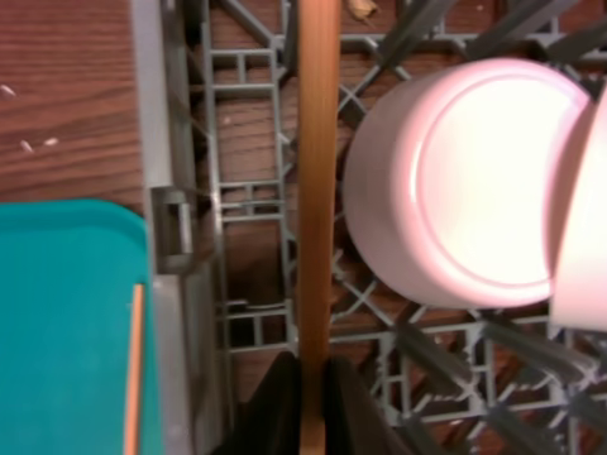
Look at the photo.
If I'm looking through this camera, how far away is the point at [180, 90], in cm? Answer in JSON.
Answer:
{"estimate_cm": 16.0}
How far would I have to move to get from the point at [522, 233] to the point at [103, 180] in a straight line, in cm? Answer in JSON.
Answer:
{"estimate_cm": 21.5}
What's the camera's distance to the point at [522, 233], in cm? Answer in JSON.
Answer:
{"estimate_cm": 15.5}
